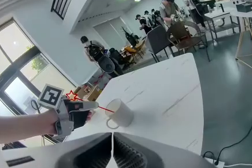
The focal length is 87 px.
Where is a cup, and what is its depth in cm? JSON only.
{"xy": [119, 113], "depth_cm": 30.2}
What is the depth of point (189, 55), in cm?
35.3
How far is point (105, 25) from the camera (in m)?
3.885
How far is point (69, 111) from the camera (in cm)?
25.0
